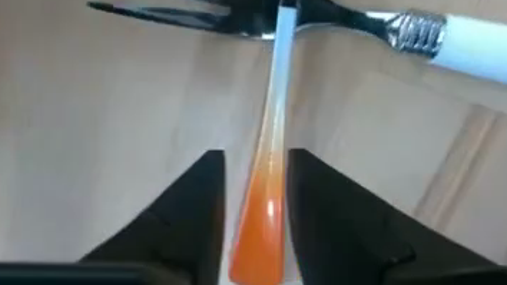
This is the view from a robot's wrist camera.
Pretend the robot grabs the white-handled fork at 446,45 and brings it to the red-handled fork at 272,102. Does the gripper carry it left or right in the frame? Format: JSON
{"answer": "left"}

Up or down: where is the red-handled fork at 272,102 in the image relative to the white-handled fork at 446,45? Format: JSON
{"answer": "down"}

